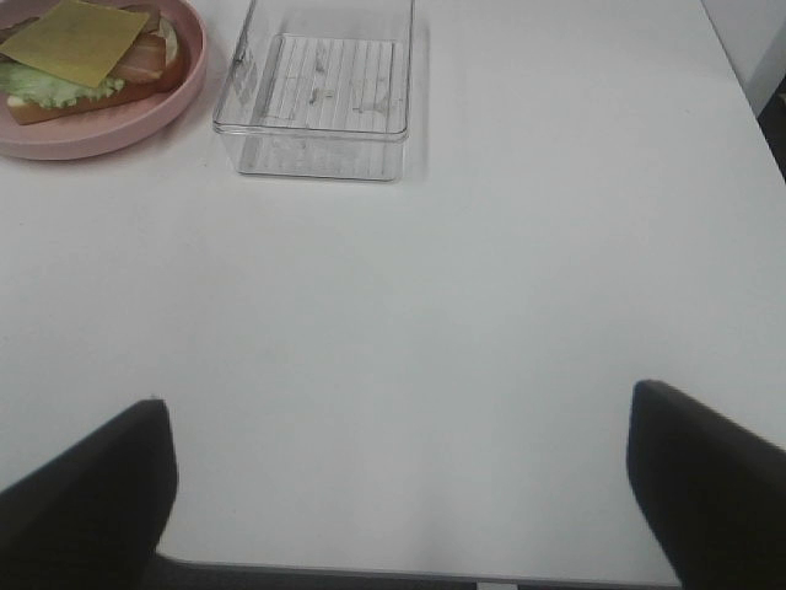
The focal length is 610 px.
In reality, the bacon at <143, 64> is 3.0 centimeters wide.
